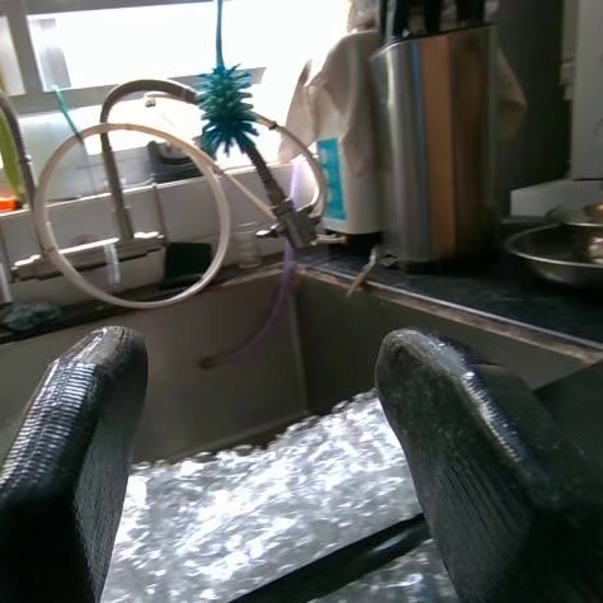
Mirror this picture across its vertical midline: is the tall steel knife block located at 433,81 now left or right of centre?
Left
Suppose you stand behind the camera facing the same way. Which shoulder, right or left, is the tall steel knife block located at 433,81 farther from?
Left
